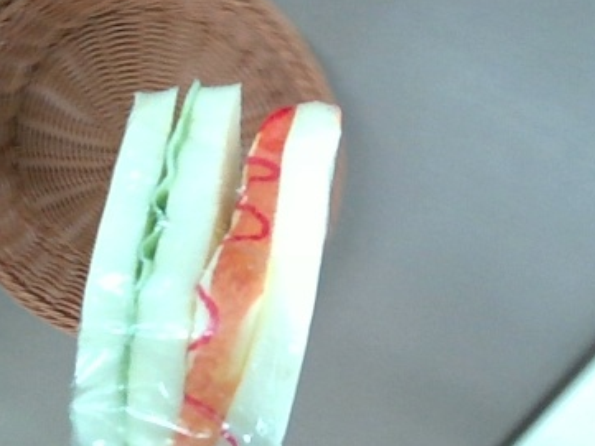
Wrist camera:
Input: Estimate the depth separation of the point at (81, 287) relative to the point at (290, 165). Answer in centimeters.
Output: That's about 36.4 centimetres.
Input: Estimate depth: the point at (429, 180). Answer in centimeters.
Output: 49.9 centimetres from the camera.
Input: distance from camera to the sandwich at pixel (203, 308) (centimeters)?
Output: Depth: 12.1 centimetres.
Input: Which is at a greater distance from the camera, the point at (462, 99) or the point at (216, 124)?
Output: The point at (462, 99), I'd say.
